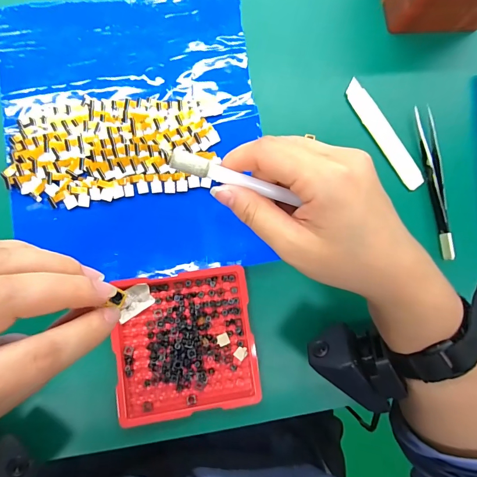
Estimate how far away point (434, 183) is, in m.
0.285
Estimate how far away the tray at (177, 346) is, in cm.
25.7
